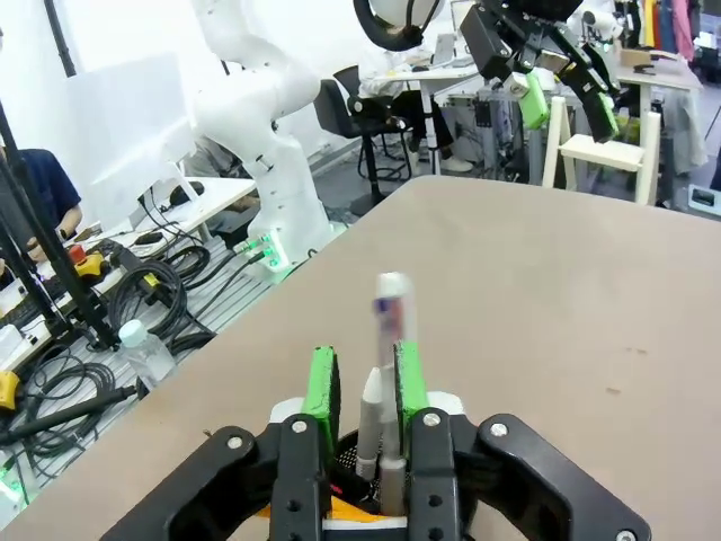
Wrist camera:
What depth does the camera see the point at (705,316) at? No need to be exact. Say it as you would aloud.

Three hundred thirteen millimetres.

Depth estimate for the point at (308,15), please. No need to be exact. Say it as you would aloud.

Two thousand five hundred forty-seven millimetres.

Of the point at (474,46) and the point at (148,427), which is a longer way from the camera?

The point at (148,427).

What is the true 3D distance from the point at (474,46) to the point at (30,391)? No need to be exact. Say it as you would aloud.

Nine hundred eighteen millimetres.

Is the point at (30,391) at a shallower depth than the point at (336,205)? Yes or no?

Yes.

